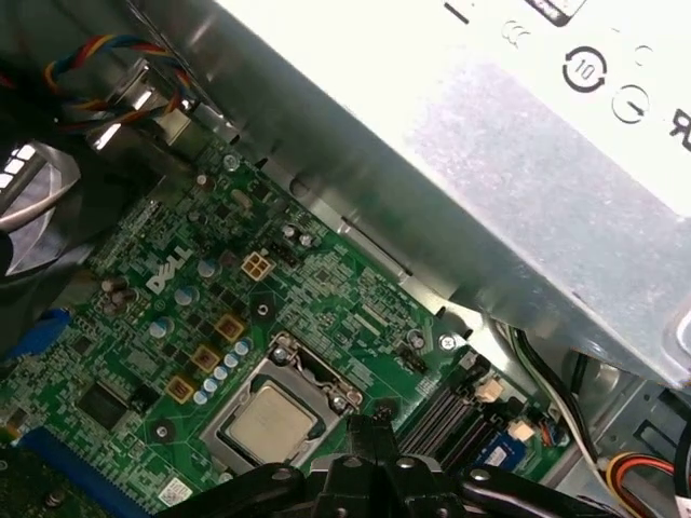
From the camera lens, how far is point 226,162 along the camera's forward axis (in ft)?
0.654

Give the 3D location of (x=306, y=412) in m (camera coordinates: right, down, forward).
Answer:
(-0.018, 0.069, 0.197)

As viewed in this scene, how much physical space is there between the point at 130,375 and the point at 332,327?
0.098 m

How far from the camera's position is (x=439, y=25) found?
60 millimetres

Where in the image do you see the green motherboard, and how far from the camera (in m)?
(163, 313), 0.201 m

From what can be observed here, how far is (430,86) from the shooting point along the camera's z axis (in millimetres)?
60

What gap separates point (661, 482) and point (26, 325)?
26.4 cm

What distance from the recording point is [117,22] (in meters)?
0.125

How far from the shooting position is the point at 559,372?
0.214m

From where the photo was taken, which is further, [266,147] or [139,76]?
[266,147]

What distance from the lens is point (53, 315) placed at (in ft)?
0.636

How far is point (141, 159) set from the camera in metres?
0.170

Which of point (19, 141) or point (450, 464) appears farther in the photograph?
point (450, 464)

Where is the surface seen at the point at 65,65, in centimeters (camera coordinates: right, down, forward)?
(-7.8, -5.5, 11.7)

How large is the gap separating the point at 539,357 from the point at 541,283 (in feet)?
0.516

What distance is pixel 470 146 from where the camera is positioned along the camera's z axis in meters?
0.061

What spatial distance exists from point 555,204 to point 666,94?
23mm

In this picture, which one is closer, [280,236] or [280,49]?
[280,49]
